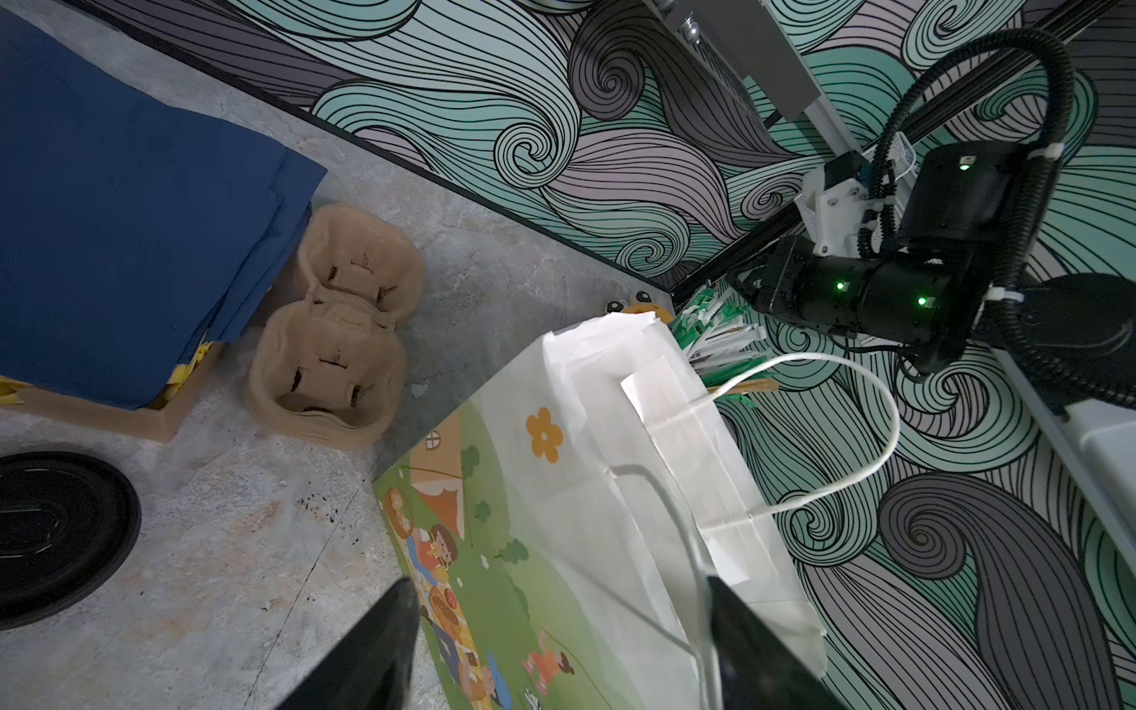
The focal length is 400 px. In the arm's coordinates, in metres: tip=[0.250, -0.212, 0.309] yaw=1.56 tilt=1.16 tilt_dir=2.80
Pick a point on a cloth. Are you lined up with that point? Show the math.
Cloth: pixel (155, 203)
Going straight down, the gripper lands at: (313, 634)
Offset right in the image ≈ -0.191 m
Offset up in the image ≈ 0.252 m
Image right, in the arm's axes = (cos(yaw), sin(yaw)) = (cos(1.56), sin(1.56)) = (0.011, 1.000)
Image up, in the arm's axes = (-sin(yaw), cos(yaw)) = (-1.000, 0.011)
Move = offset right · image right + offset up · image up = -0.191 · (0.011, 1.000) + 0.252 · (-1.000, 0.011) = (-0.254, -0.188) m
Goal = tip + move = (0.250, -0.212) + (-0.254, -0.188) = (-0.004, -0.400) m
Distance to move = √((-0.254)² + (-0.188)²) = 0.316 m
Lined up (within 0.02 m)? 0.316 ≥ 0.02, so no
